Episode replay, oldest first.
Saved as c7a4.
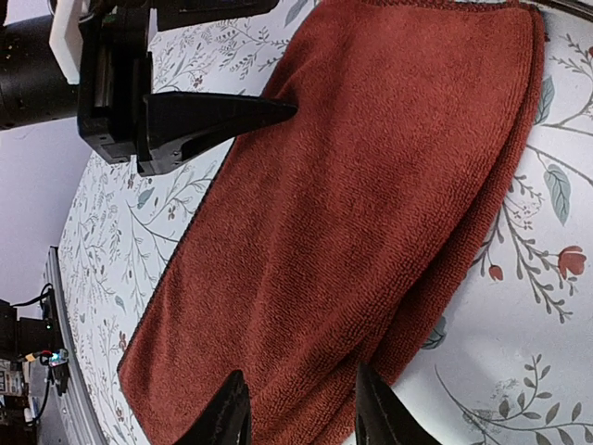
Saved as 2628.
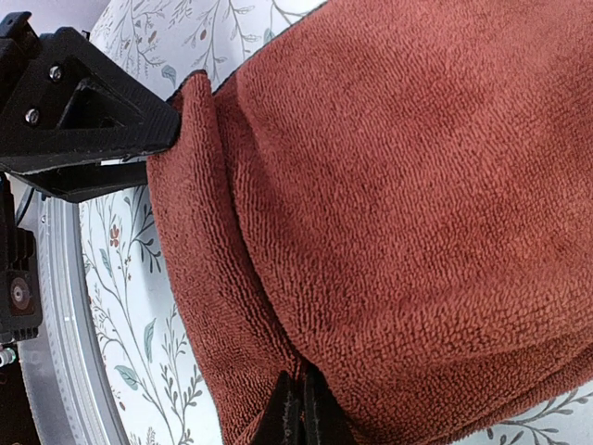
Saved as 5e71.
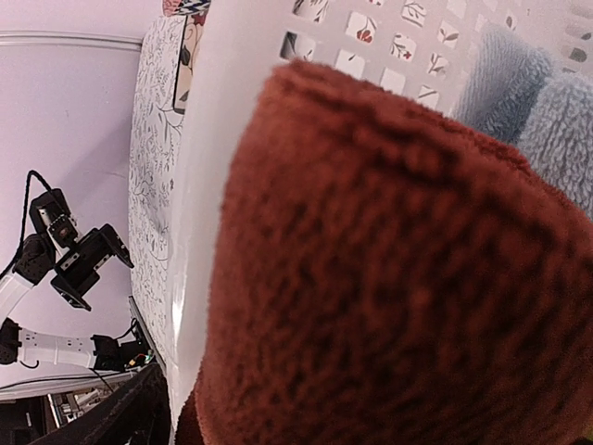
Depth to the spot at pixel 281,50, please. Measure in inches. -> Approx. 2.4 inches.
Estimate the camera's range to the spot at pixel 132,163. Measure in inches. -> Approx. 26.2 inches.
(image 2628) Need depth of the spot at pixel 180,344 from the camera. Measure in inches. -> Approx. 5.4 inches.
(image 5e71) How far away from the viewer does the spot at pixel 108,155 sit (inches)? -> Approx. 28.8 inches.
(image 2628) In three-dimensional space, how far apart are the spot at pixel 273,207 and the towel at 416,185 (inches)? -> Approx. 1.7 inches.
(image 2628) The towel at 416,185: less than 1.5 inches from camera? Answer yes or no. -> No.
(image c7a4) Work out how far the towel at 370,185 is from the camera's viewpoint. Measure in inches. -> Approx. 4.8 inches.
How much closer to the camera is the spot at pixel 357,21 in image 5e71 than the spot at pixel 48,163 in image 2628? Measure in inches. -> 1.2 inches.
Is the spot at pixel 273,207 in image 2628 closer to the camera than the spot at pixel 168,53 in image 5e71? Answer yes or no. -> Yes.
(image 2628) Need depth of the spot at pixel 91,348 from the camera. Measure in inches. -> Approx. 8.7 inches.
